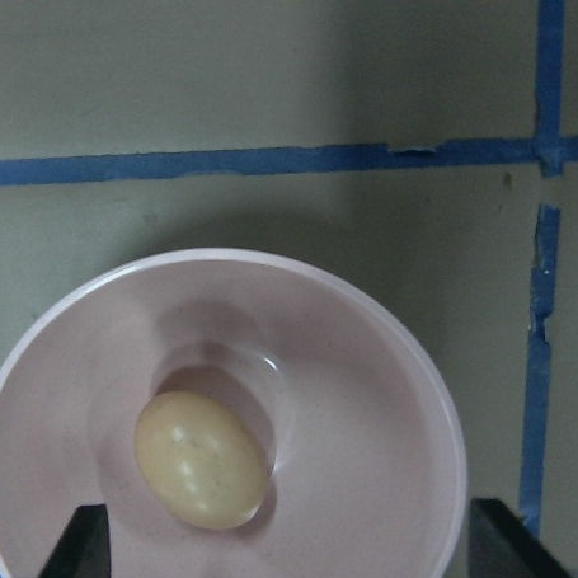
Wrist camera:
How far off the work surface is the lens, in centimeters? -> 23.5
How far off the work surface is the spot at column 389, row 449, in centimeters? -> 4.0
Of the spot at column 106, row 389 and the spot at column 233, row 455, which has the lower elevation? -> spot at column 106, row 389
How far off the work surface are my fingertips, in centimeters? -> 9.0
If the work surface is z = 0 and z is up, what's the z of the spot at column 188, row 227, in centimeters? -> 0.0
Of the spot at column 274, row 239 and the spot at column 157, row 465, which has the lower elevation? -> spot at column 274, row 239
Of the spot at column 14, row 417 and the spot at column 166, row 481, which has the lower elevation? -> spot at column 166, row 481
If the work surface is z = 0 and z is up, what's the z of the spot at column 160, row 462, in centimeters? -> 3.5
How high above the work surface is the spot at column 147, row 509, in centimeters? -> 1.6
